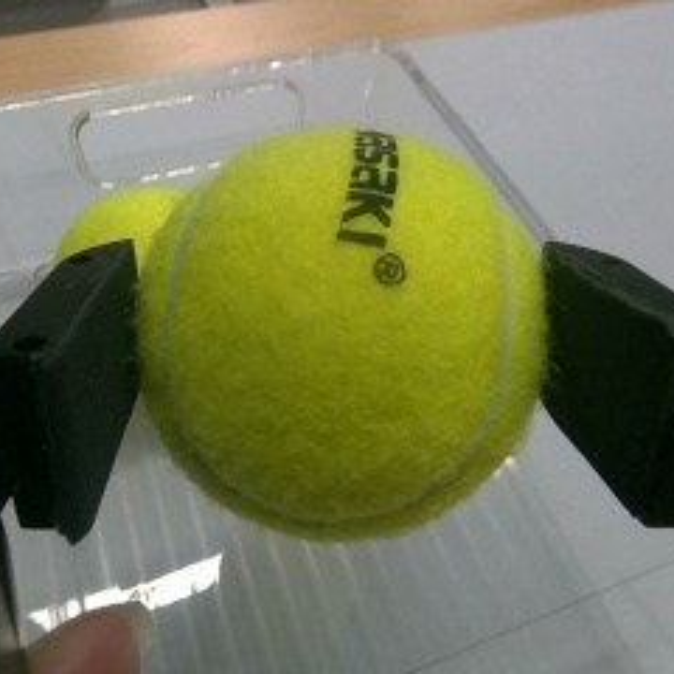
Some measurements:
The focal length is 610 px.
What's the minimum gripper opening that fits around the ball located at [341, 329]?
1) 6 centimeters 2) 14 centimeters
Answer: 1
How far back from the lens is the ball located at [341, 329]?
1) 9 centimeters 2) 4 centimeters
Answer: 1
